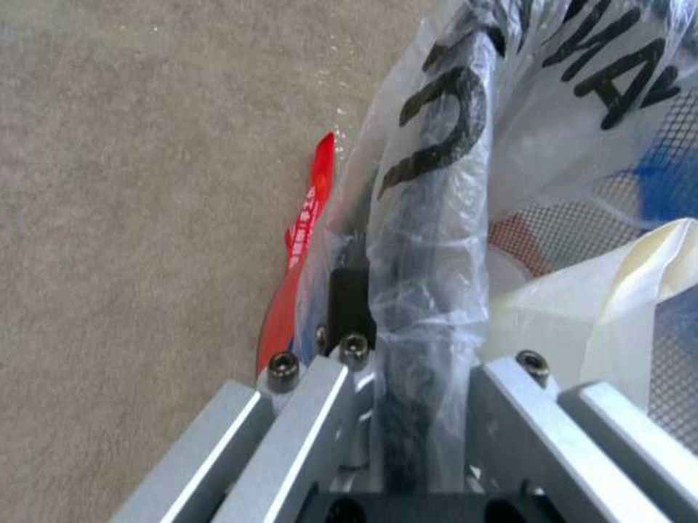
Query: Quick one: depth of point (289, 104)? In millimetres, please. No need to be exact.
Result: 546
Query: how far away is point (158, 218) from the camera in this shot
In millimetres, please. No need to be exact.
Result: 432
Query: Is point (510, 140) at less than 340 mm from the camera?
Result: Yes
